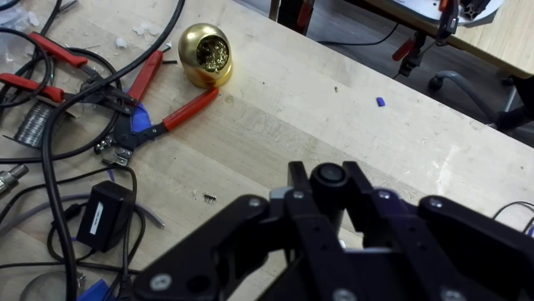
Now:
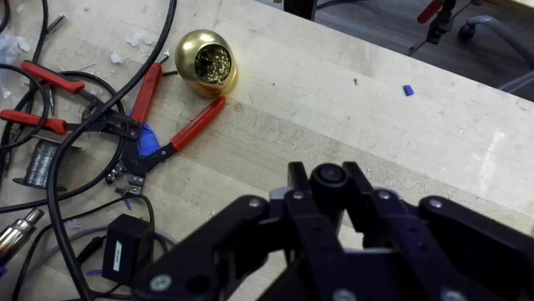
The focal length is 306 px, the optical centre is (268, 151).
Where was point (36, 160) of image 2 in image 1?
[30, 120]
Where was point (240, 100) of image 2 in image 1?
[232, 93]
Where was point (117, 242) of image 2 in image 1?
[99, 204]
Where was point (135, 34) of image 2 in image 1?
[142, 24]
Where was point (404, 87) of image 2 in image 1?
[377, 98]
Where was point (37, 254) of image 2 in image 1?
[10, 216]
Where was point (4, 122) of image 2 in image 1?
[2, 84]
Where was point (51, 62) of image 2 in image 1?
[58, 38]
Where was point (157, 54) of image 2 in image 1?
[160, 43]
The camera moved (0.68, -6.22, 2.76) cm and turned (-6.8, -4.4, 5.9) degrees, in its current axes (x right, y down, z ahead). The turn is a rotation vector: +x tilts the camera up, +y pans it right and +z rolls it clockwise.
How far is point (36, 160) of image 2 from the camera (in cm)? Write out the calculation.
In image 1: (30, 120)
Lens distortion: small
With the camera's turn undone = (30, 120) rotated by (6.8, 4.4, -5.9) degrees = (59, 108)
Shift in y = 108 − 160 = -52 px
Pixels from centre = 108 − 151 = -43 px
Depth = (focal length × move down − pixels from centre × move ahead) ÷ shift = (306 × (-6.22) − (-43) × 2.76) ÷ (-52) = (-1903.32 − (-118.68)) ÷ (-52) = -1784.64 ÷ (-52) = 34.3 cm
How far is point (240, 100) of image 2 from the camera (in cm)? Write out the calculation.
In image 1: (232, 93)
Lens distortion: small
With the camera's turn undone = (232, 93) rotated by (6.8, 4.4, -5.9) degrees = (247, 58)
Shift in y = 58 − 100 = -42 px
Pixels from centre = 58 − 151 = -93 px
Depth = (focal length × move down − pixels from centre × move ahead) ÷ shift = (306 × (-6.22) − (-93) × 2.76) ÷ (-42) = (-1903.32 − (-256.68)) ÷ (-42) = -1646.64 ÷ (-42) = 39.2 cm
